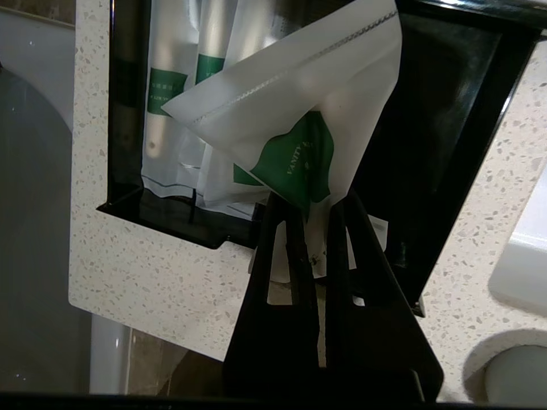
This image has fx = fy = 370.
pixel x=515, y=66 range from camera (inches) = 6.6
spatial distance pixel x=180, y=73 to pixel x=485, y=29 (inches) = 6.6
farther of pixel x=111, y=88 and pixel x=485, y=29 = pixel x=111, y=88
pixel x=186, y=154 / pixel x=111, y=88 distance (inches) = 2.3
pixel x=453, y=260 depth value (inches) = 9.4
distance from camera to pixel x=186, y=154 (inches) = 9.6
